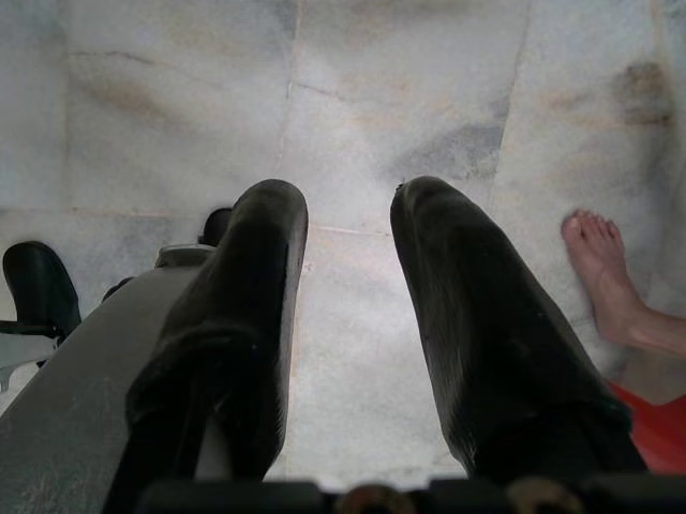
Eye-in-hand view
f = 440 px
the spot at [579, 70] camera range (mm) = 654
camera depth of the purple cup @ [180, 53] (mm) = Not in this picture.
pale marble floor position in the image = [408, 96]
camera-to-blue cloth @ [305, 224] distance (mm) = No blue cloth in this image.
